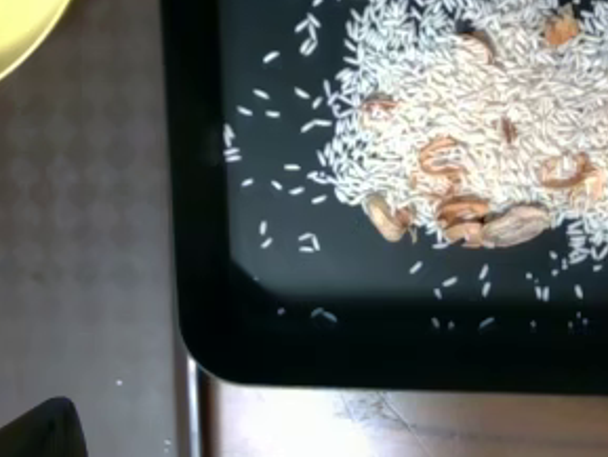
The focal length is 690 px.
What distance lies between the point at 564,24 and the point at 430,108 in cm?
6.0

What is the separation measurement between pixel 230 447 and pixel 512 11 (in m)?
0.22

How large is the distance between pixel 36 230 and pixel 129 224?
4.3 cm

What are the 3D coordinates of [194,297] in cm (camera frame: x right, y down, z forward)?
(-4.3, 2.7, 27.4)

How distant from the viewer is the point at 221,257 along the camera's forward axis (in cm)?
29.0

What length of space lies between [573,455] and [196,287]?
0.574 feet

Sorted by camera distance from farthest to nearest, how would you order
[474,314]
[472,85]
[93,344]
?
[93,344]
[474,314]
[472,85]

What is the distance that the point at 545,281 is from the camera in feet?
0.90

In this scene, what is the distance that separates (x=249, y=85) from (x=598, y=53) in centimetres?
13.7

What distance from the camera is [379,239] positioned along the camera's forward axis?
28.1cm

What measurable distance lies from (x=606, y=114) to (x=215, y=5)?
15.9cm

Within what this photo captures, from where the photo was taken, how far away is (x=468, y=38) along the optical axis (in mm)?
256

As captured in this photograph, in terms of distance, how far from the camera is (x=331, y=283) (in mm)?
288

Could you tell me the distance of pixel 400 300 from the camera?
28.5cm

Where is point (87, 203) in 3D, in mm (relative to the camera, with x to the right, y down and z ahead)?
(-92, -11, 297)

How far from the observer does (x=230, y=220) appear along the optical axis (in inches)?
11.38

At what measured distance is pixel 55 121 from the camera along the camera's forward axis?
292 mm

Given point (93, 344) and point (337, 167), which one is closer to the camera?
point (337, 167)

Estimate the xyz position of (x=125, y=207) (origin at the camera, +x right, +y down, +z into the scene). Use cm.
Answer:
(-7.5, -0.9, 29.5)

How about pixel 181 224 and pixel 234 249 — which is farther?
pixel 234 249

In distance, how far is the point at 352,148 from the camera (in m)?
0.27

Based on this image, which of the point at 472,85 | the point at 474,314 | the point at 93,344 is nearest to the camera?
the point at 472,85
